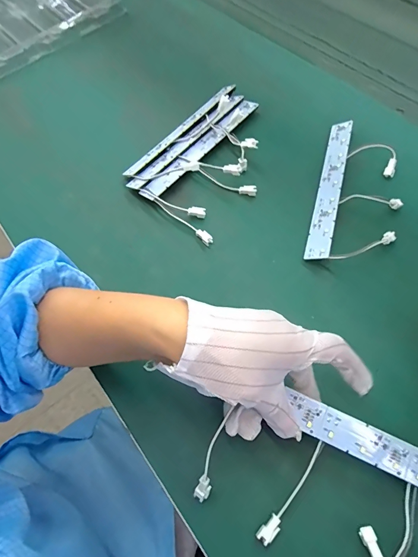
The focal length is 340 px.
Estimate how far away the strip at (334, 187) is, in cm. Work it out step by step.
Endpoints: (352, 120), (321, 260)
Real size ~ 15.5 cm
Size in the image = sqrt((352 - 321)**2 + (260 - 120)**2) = 143 px
Distance = focal length * real size / size in the image = 340 * 15.5 / 143 = 36.9 cm
